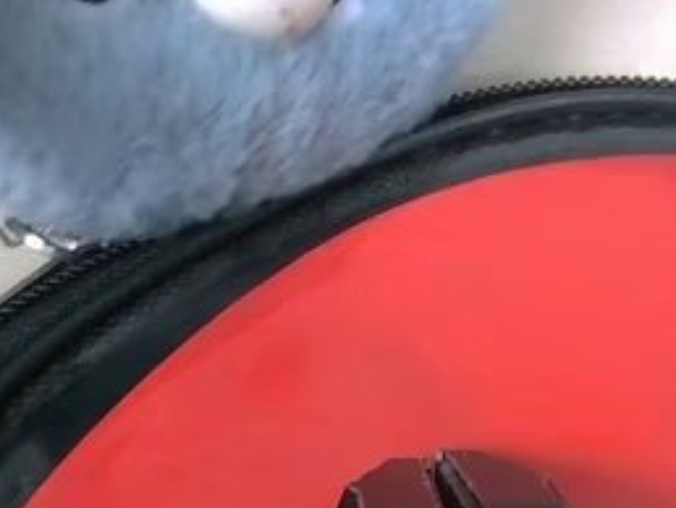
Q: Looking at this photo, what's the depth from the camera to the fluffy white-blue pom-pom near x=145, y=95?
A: 4.4 in
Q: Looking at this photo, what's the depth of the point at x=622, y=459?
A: 4.1 in
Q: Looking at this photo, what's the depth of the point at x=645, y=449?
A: 4.1 in
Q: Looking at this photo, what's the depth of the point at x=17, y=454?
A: 4.2 in
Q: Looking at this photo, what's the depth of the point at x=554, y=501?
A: 3.0 in
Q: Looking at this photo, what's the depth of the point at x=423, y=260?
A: 4.5 in
